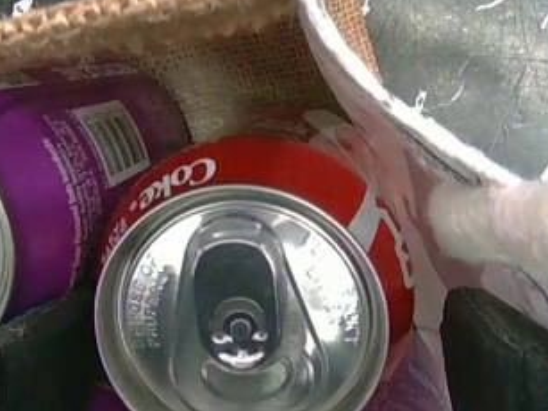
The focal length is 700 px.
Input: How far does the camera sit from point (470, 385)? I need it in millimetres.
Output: Approx. 127 mm
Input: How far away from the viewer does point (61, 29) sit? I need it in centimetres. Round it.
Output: Approx. 8 cm
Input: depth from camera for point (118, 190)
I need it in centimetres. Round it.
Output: Approx. 15 cm
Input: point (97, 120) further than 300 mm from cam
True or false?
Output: False
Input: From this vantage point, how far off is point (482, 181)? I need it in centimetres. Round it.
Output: Approx. 8 cm
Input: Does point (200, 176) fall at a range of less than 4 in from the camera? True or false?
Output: False
